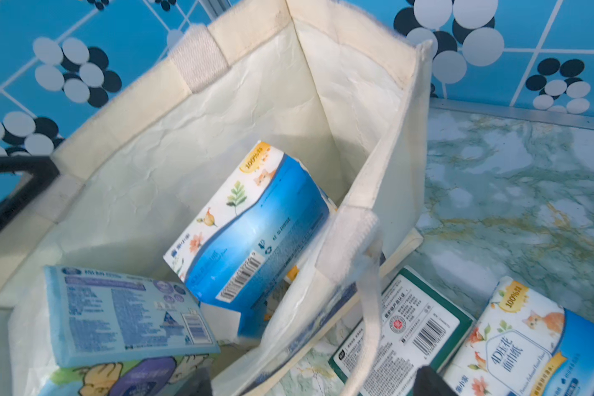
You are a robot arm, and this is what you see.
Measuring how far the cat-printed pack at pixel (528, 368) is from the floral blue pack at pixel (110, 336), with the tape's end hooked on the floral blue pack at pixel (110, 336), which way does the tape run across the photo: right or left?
right
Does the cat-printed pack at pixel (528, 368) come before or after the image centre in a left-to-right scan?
after
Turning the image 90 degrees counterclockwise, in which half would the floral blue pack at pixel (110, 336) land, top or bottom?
bottom
